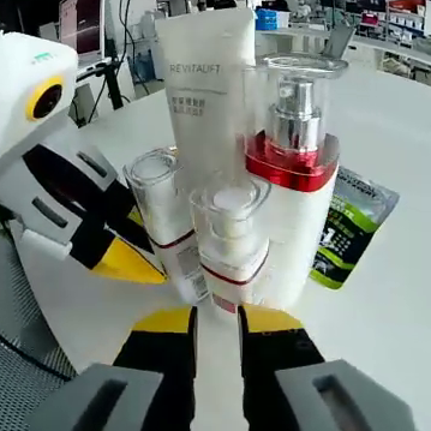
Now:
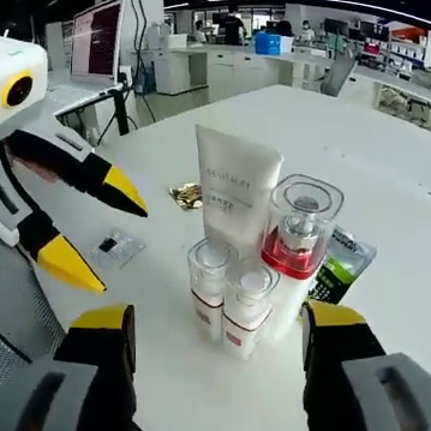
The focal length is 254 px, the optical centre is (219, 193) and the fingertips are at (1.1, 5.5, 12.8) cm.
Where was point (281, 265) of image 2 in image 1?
[275, 173]
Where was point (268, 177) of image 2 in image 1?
[240, 47]
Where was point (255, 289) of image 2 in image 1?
[236, 207]
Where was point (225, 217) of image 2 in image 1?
[196, 123]
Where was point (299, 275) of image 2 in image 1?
[303, 183]
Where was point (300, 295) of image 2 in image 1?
[312, 225]
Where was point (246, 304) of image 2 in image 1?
[229, 236]
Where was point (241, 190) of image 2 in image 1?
[211, 76]
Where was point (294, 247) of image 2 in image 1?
[292, 143]
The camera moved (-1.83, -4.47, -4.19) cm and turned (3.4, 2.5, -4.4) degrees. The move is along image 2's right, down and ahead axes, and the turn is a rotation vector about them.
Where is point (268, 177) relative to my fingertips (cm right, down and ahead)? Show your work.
In image 1: (240, 47)
Lens distortion: too large to triangulate
Depth ≈ 13.7 cm
Right of the camera = (x − centre x) × depth ÷ focal length = (268 − 219) × 13.7 ÷ 254 = 2.6 cm
Down from the camera = (y − centre y) × depth ÷ focal length = (177 − 193) × 13.7 ÷ 254 = -0.9 cm
From the fingertips = (right, down, depth) − fingertips = (2.6, -0.9, 13.7) − (1.1, 5.5, 12.8) = (1.5, -6.4, 0.9) cm
Is that point where the fingertips would close? no
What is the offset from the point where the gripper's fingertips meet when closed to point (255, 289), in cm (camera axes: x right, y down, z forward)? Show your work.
In image 1: (236, 207)
Lens distortion: too large to triangulate
Depth ≈ 13.7 cm
Right of the camera ≈ 2.0 cm
Down from the camera ≈ 5.6 cm
From the fingertips = (right, down, depth) − fingertips = (2.0, 5.6, 13.7) − (1.1, 5.5, 12.8) = (0.9, 0.1, 0.9) cm
Is that point where the fingertips would close? maybe
